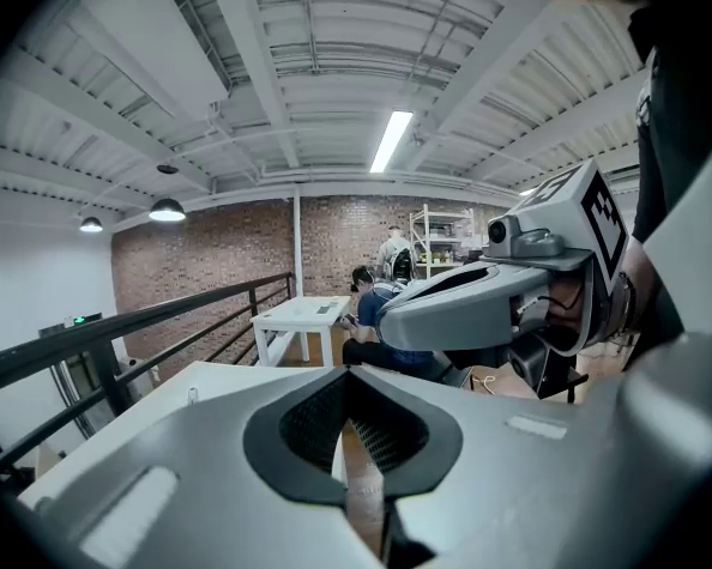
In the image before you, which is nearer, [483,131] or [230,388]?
[230,388]

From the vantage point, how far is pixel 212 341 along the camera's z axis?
10.573ft

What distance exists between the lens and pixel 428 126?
5.736 feet

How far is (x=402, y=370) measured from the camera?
108.3 cm

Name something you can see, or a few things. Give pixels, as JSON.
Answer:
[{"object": "table", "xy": [167, 406]}]

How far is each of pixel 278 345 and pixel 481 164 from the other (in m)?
4.637

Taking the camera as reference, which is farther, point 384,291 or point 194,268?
point 194,268

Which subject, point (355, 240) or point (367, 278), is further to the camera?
point (355, 240)

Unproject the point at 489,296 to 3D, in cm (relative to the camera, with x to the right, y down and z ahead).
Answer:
(7.0, 0.7, 8.4)

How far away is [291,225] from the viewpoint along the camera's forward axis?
10.401 ft

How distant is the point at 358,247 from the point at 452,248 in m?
1.768

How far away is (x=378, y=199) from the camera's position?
10.608 feet

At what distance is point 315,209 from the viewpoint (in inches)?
124.61

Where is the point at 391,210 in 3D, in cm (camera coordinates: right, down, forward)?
(68.2, -141.6, 328.2)

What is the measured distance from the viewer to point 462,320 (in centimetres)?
9.0

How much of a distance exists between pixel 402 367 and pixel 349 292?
2.395 meters

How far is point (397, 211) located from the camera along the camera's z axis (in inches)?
129.75

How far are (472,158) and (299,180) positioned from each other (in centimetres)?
317.7
